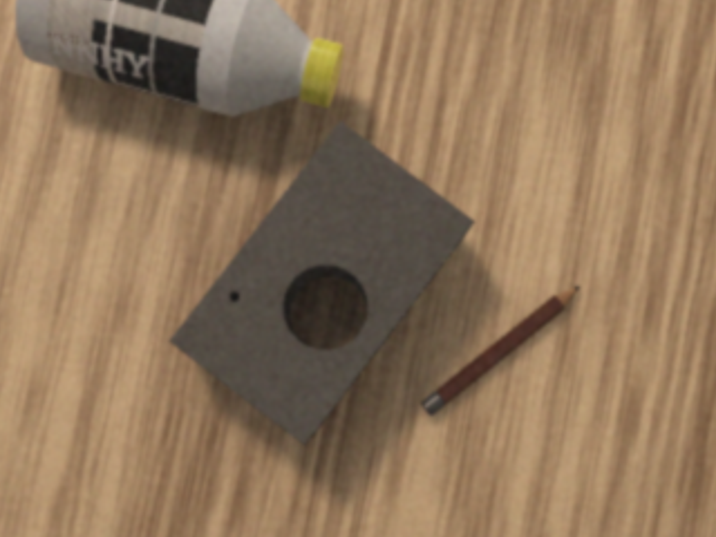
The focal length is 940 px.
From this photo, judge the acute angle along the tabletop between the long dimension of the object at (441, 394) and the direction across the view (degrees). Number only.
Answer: 38
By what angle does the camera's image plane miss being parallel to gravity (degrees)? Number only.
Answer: 83
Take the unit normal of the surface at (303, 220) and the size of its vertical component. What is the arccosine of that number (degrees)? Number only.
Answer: 0
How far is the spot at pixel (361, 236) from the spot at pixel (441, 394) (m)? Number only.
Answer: 0.090
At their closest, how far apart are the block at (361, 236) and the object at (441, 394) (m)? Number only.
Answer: 0.032
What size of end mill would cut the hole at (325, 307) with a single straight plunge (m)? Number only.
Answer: 0.038
